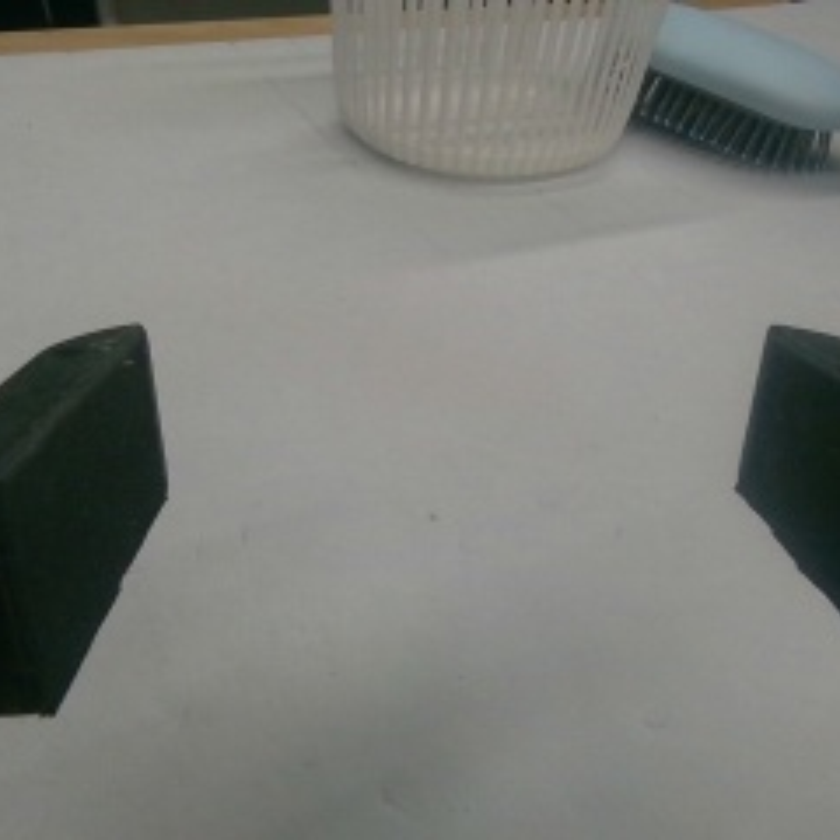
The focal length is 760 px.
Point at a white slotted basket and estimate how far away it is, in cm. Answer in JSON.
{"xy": [484, 85], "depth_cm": 27.0}
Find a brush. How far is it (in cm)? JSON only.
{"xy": [743, 92], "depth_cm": 31.7}
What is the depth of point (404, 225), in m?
0.27
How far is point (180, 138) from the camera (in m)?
0.30
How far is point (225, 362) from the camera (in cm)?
20.3
